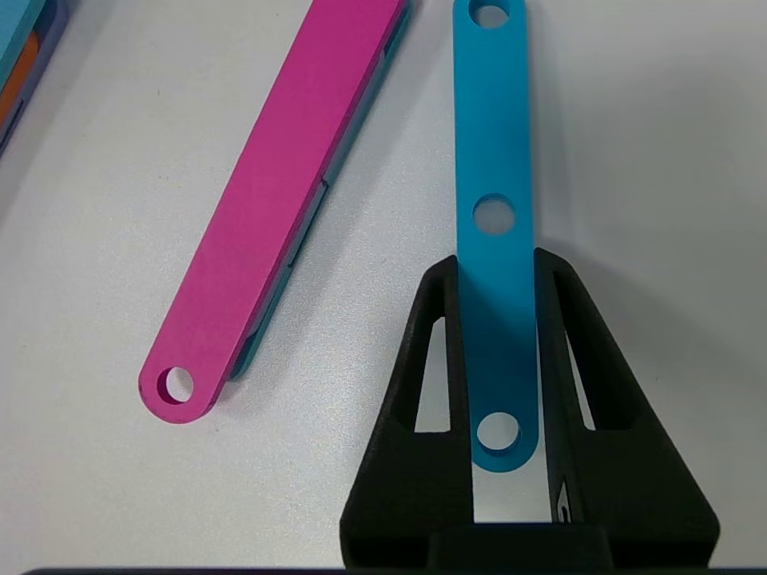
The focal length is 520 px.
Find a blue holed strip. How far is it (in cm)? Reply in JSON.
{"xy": [492, 62], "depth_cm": 12.6}
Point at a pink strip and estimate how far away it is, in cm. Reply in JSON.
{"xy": [346, 29], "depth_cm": 12.5}
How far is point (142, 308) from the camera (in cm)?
14.0
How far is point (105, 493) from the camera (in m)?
0.14
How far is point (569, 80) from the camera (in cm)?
13.3
